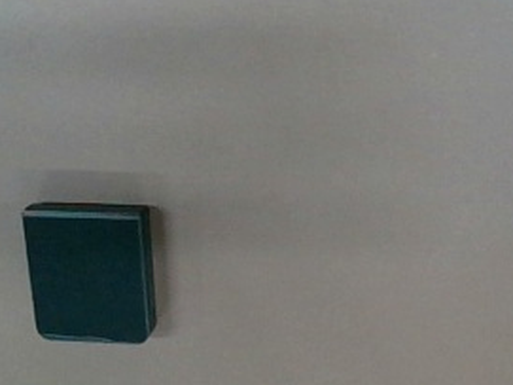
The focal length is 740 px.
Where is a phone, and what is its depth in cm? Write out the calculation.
Pixel: (89, 270)
Edge pixels: (89, 203), (89, 340)
Size in pixels = 340 − 203 = 137 px
Physical size ≈ 8.5 cm
Depth = focal length × physical size ÷ size in pixels = 740 × 8.5 ÷ 137 = 45.9 cm
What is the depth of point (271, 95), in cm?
40.6
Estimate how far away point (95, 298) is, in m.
0.43
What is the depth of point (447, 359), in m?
0.44
